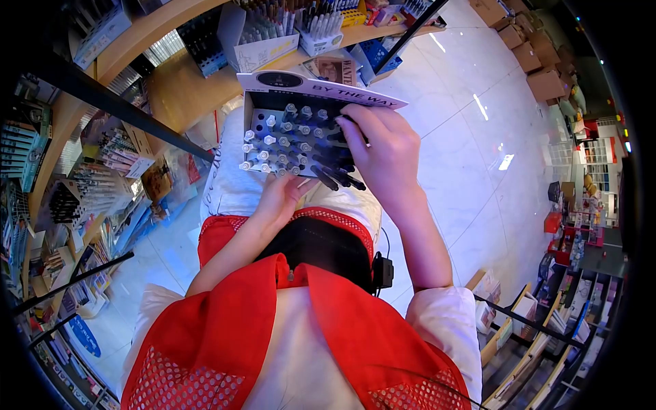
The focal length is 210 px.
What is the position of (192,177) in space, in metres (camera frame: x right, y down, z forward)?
(-0.527, -0.115, 0.785)

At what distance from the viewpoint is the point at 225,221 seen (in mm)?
396

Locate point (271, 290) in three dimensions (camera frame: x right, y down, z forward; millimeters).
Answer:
(-47, 90, 207)

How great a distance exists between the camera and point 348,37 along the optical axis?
1.642ft

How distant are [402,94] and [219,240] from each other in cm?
124.1

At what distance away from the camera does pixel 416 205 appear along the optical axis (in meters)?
0.212

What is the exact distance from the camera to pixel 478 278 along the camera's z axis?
3.848 ft

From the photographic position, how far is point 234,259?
0.310 m

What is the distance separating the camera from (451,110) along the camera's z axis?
1.174m

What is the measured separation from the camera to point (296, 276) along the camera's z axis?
264 millimetres

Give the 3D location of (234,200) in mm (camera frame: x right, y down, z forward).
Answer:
(-159, -9, 391)

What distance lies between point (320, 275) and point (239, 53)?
0.450 meters

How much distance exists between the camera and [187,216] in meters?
0.879

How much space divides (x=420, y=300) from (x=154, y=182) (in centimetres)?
105.2

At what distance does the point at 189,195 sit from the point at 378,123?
0.872 m

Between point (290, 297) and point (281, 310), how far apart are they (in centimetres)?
2.1

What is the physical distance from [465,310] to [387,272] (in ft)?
0.902

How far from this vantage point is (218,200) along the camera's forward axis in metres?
0.392
